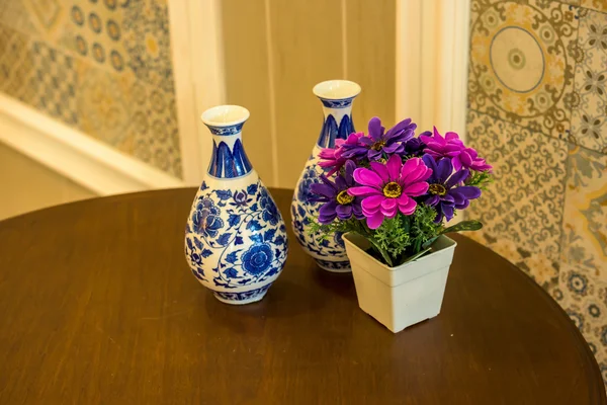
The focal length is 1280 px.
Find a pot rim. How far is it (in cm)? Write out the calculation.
Position in the image: (399, 266)
Endpoints: (346, 242), (454, 247)
Span in the image = sqrt((454 - 346)^2 + (247 - 242)^2) = 108 px
Actual span: about 10.4 cm
Distance = focal length * actual span / span in the image = 1280 * 10.4 / 108 = 123.3 cm
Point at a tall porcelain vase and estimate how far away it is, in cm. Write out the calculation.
Position in the image: (234, 219)
Endpoints: (224, 105), (240, 302)
Span in the image = sqrt((240 - 224)^2 + (302 - 105)^2) = 198 px
Actual span: about 19.0 cm
Distance = focal length * actual span / span in the image = 1280 * 19.0 / 198 = 122.8 cm
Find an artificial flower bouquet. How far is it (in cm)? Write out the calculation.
Position in the image: (398, 188)
Endpoints: (317, 198), (491, 176)
Span in the image = sqrt((491 - 317)^2 + (198 - 176)^2) = 175 px
Actual span: about 15.7 cm
Distance = focal length * actual span / span in the image = 1280 * 15.7 / 175 = 114.8 cm
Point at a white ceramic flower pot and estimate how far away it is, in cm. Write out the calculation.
Position in the image: (400, 282)
Endpoints: (354, 280), (444, 286)
Span in the image = sqrt((444 - 354)^2 + (286 - 280)^2) = 90 px
Actual span: about 8.5 cm
Distance = focal length * actual span / span in the image = 1280 * 8.5 / 90 = 120.9 cm
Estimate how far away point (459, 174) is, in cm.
113.2
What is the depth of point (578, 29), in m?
1.408
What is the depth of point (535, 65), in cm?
146.8
